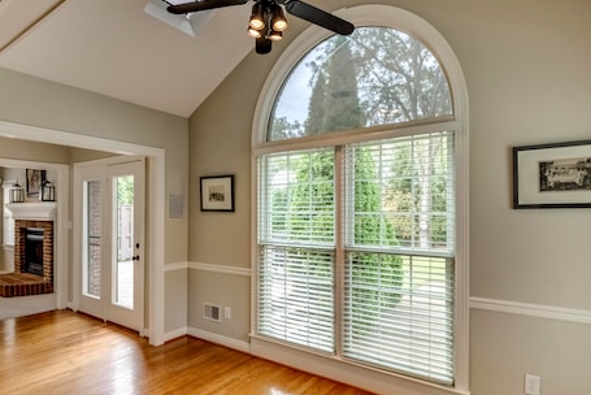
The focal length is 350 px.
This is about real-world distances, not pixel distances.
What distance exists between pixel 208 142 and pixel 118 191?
138cm

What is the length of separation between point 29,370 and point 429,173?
367 cm

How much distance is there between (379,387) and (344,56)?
265 cm

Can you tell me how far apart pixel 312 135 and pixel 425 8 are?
4.08 feet

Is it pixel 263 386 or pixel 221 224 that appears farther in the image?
pixel 221 224

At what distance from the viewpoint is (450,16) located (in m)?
2.33

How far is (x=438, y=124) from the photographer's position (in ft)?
7.62

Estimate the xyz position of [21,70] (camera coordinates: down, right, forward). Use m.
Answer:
(-0.95, -2.04, 2.85)

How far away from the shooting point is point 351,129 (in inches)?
109

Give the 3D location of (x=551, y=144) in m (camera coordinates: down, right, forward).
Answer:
(-0.31, 1.50, 1.93)

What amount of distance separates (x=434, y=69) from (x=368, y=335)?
6.76 feet

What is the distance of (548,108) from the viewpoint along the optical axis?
77.2 inches

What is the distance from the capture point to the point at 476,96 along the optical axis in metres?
2.21

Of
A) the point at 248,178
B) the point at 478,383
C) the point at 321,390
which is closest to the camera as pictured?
the point at 478,383

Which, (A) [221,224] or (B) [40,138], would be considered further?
(A) [221,224]

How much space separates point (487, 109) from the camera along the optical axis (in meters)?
2.16

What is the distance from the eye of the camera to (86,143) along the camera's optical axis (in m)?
3.23

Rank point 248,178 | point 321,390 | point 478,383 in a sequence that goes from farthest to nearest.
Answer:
point 248,178
point 321,390
point 478,383

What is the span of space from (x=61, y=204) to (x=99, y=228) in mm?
883

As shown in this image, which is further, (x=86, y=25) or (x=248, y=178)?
(x=248, y=178)

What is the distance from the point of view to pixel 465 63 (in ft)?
7.43

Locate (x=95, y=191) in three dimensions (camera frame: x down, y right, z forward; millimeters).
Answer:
(-65, -2540, 4730)

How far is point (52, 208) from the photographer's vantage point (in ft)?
19.8
